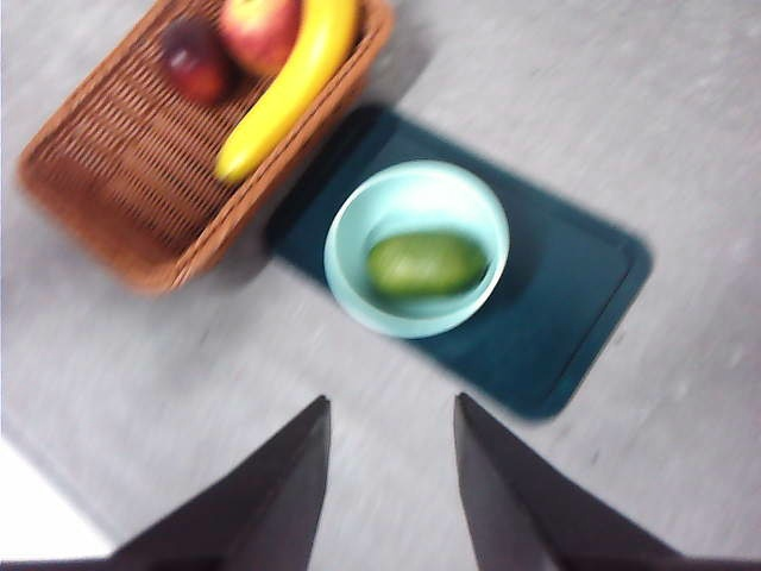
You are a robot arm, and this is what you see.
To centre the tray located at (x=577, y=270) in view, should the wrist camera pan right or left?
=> Right
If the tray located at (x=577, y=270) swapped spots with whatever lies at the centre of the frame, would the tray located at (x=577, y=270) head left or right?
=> Left
